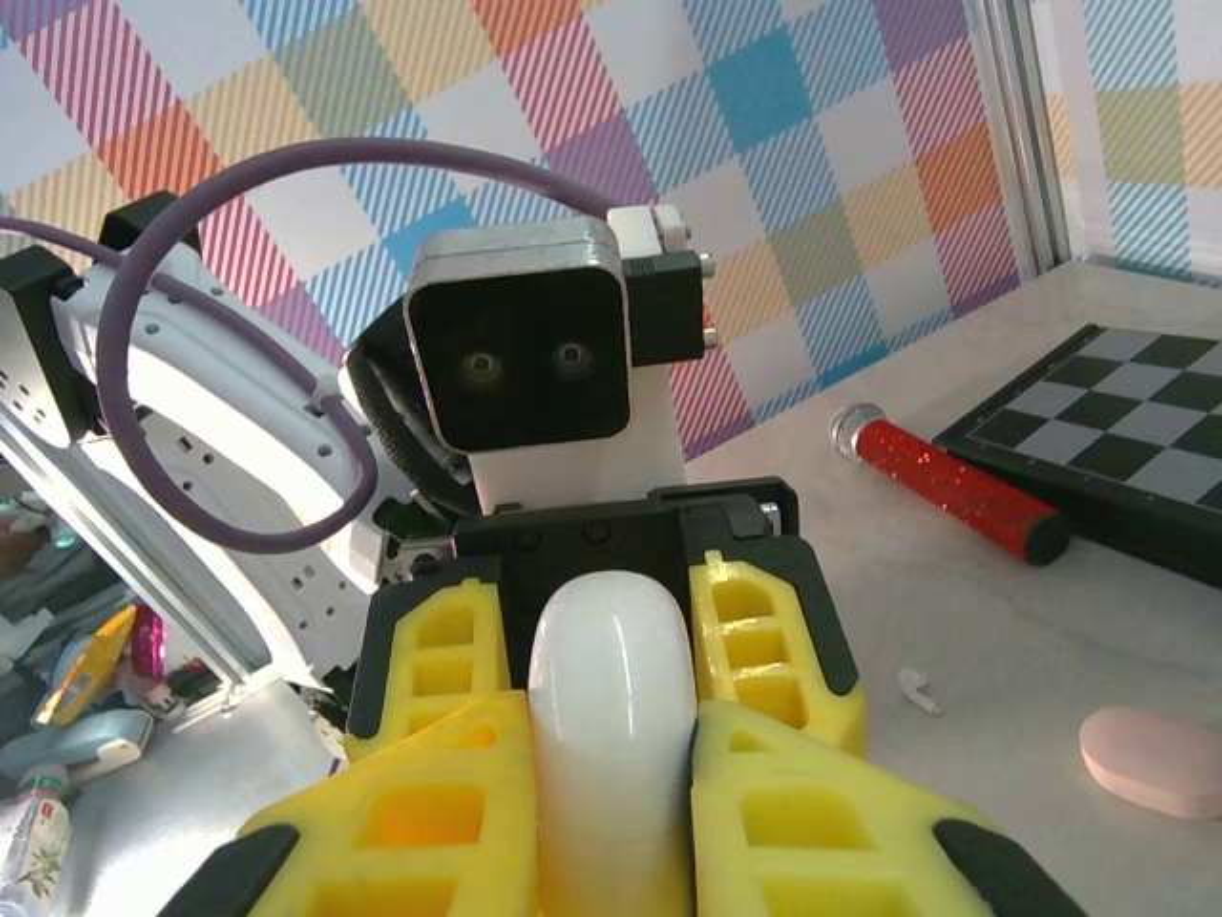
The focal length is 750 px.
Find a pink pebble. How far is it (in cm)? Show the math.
Pixel: (1146, 759)
Opposite edges: (1142, 807), (1164, 716)
Size in pixels = √((1164 − 1142)² + (807 − 716)²) = 94 px
True size ≈ 4.3 cm
Distance from the camera = focal length × true size ÷ size in pixels = 750 × 4.3 ÷ 94 = 34.3 cm
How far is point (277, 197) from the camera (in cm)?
68.5
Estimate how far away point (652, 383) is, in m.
0.17
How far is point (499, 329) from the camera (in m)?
0.14
